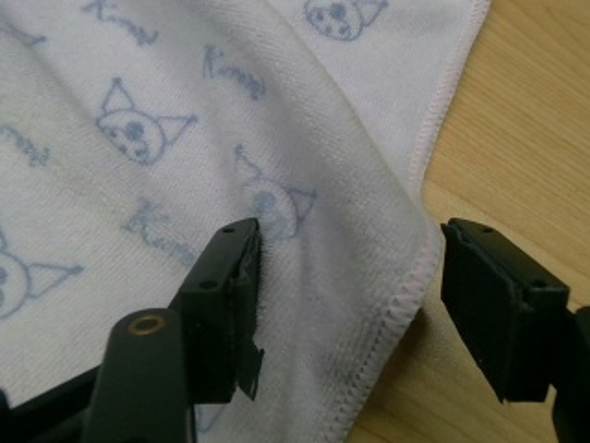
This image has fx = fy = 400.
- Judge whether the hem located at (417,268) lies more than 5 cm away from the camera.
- yep
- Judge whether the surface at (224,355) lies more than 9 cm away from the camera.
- nope
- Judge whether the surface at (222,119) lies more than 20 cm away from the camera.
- nope
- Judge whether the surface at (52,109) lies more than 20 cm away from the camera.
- nope
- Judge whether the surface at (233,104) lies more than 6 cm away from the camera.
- yep
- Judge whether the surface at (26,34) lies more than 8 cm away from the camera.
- yep
